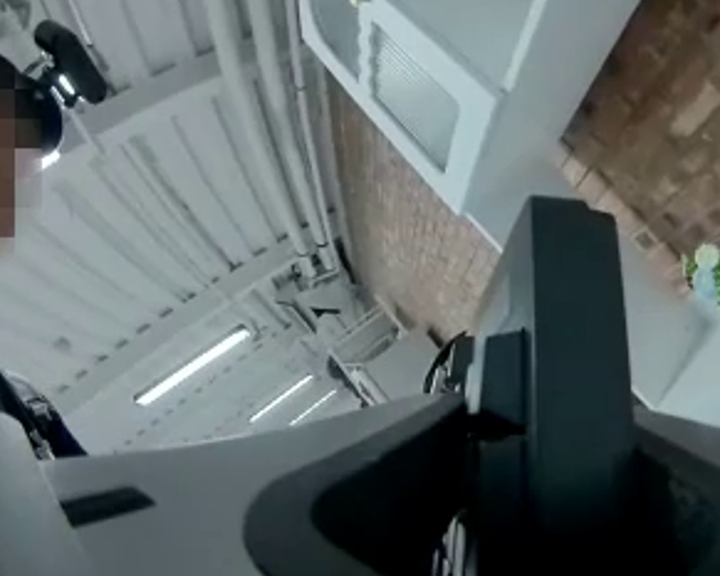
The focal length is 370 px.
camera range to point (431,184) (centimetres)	70.9
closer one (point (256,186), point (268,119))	point (268,119)
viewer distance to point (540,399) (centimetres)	7.6
